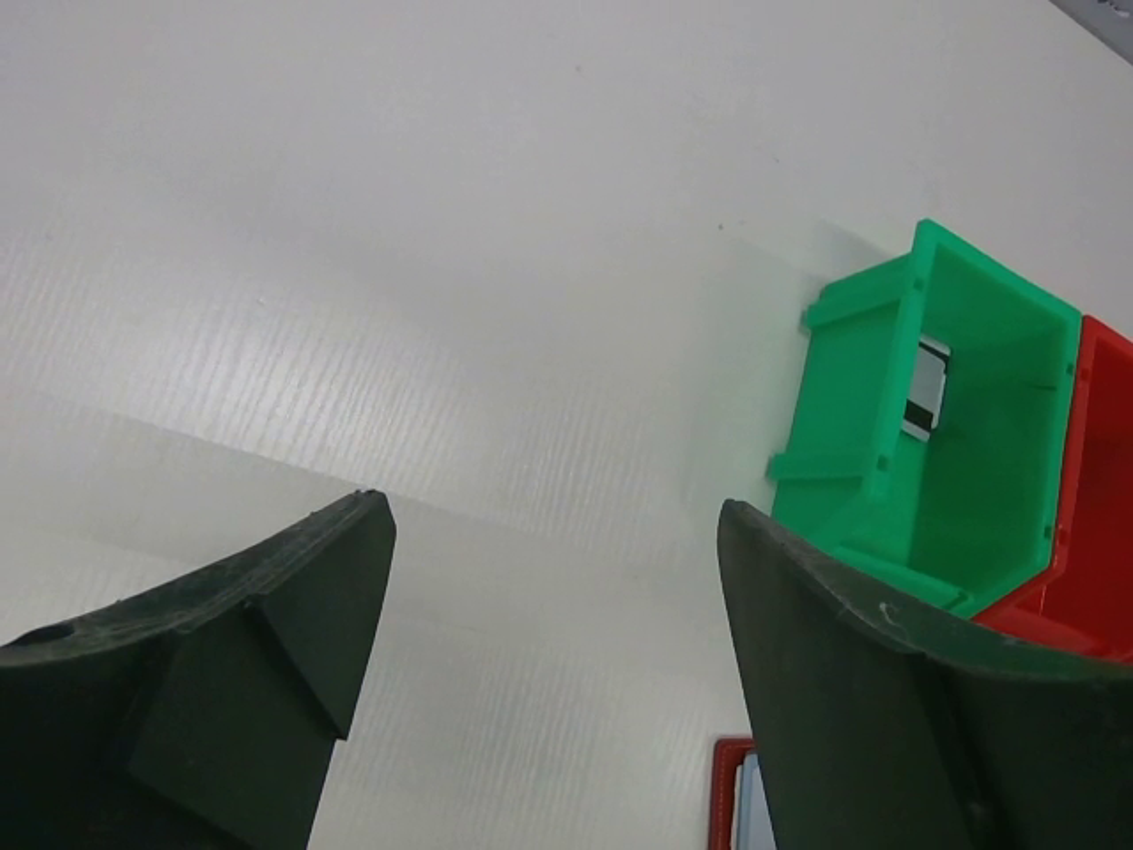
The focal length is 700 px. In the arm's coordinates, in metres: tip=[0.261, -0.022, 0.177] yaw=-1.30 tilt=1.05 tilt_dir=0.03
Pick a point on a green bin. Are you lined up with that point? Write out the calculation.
Green bin: at (942, 514)
Going straight down, the gripper lands at: (423, 509)
Gap right in the image ~ 0.285 m
Gap up in the image ~ -0.001 m
Image right, in the arm's axes = (cos(yaw), sin(yaw)) = (cos(-1.30), sin(-1.30)) = (0.267, -0.964)
Image up, in the arm's axes = (-sin(yaw), cos(yaw)) = (0.964, 0.267)
Move = gap right * image right + gap up * image up = 0.285 * (0.267, -0.964) + (-0.001) * (0.964, 0.267) = (0.075, -0.275) m
New position = tip + move = (0.261, -0.022) + (0.075, -0.275) = (0.336, -0.297) m
Length of the move = sqrt(0.075**2 + (-0.275)**2) = 0.285 m
Lined up (within 0.02 m)? 0.285 >= 0.02, so no
